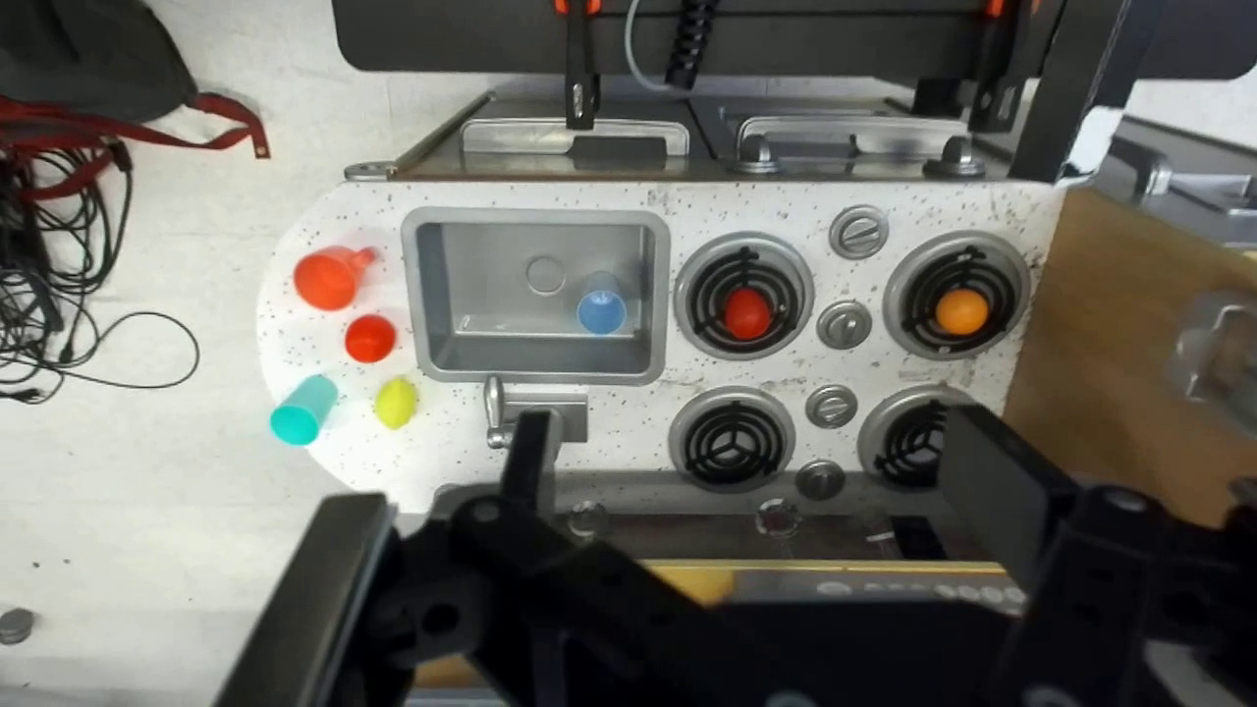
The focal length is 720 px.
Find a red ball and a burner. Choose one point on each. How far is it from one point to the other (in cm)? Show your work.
Red ball: at (746, 314), depth ≈ 66.7 cm
Burner: at (712, 286), depth ≈ 67.8 cm
Difference in the image plane ≈ 4.1 cm
Depth difference = 67.8 − 66.7 = 1.1 cm
Straight-line distance = √(difference in the image plane² + depth difference²) = √(4.1² + 1.1²) = 4.2 cm
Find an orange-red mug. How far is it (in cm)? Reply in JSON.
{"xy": [324, 280], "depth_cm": 64.6}
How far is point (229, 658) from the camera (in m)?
1.75
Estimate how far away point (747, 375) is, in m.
0.73
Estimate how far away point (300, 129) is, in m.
1.16
